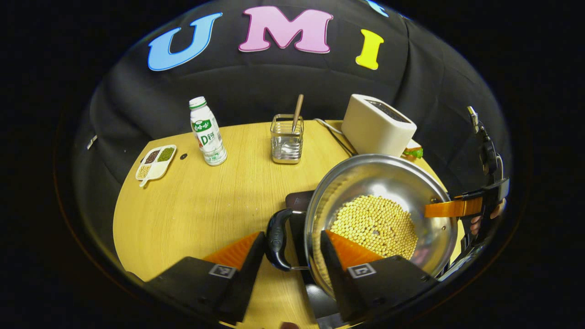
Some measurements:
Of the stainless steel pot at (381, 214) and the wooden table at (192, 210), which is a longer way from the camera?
wooden table
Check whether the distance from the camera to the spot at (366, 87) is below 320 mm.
No.
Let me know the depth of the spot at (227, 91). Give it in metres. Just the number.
0.455
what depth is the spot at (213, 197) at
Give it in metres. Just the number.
0.289
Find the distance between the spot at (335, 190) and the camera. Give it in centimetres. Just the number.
20.9
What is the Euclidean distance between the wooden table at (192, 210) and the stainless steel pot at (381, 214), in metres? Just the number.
0.387
